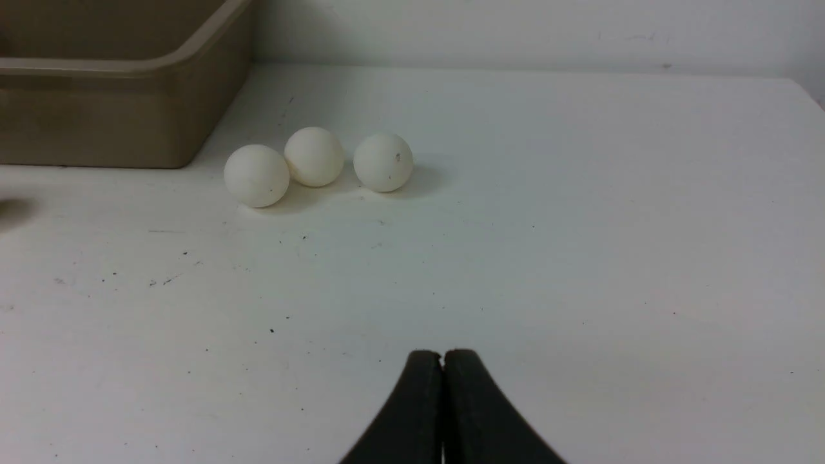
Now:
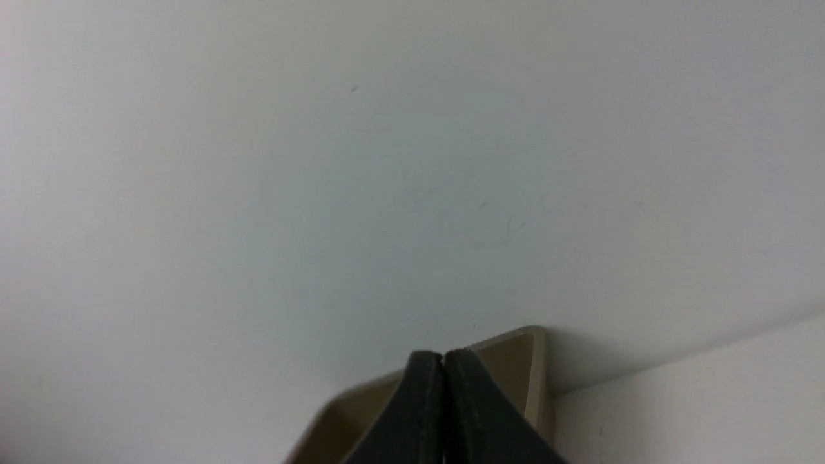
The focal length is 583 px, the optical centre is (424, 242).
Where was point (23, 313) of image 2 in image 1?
out of view
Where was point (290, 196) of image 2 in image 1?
out of view
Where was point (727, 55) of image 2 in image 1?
out of view
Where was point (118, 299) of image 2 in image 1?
out of view
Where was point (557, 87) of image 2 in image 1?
out of view
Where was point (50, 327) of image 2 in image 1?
out of view
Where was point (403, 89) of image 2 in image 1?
out of view
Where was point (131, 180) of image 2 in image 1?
out of view
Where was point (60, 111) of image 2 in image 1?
out of view
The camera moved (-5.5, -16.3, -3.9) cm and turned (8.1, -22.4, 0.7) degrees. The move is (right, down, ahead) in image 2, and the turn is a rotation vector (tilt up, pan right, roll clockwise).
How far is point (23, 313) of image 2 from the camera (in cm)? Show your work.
Match in image 1: out of view, so can't triangulate
Depth by eye ≈ 70.7 cm
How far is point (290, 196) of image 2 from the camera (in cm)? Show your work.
Match in image 1: out of view, so can't triangulate
Depth by eye ≈ 56.5 cm
